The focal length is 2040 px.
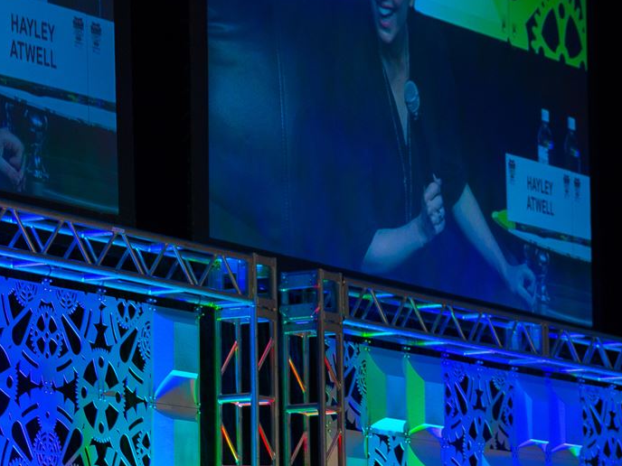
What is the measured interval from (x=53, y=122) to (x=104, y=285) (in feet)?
3.28

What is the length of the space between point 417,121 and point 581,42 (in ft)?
7.86

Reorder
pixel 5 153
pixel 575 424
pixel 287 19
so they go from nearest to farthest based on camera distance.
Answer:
pixel 5 153 → pixel 287 19 → pixel 575 424

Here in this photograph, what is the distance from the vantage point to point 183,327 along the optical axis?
11.3 m

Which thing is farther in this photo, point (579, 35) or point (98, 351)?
point (579, 35)

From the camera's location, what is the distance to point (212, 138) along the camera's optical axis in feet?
37.5

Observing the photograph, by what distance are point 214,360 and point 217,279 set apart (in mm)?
737

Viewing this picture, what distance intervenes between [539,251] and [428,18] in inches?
72.3

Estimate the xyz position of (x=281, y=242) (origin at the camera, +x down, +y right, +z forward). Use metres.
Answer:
(0.06, -0.17, 11.73)

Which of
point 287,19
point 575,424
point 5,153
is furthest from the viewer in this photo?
point 575,424

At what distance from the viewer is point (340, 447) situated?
11.5 m

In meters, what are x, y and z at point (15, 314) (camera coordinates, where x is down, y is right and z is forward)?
(0.42, -1.51, 10.40)

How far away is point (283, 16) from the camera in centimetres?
1204

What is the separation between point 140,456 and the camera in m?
11.0

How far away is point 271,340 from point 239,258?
1.66ft

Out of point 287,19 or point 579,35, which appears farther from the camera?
point 579,35

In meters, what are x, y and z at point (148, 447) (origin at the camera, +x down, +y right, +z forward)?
(1.17, -0.88, 11.05)

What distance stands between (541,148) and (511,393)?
1736mm

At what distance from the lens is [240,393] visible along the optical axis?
11.6 metres

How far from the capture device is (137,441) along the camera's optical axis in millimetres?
10998

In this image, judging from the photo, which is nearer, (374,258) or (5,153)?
(5,153)

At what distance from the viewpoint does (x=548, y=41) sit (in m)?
14.5

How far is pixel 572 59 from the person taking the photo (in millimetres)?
14711
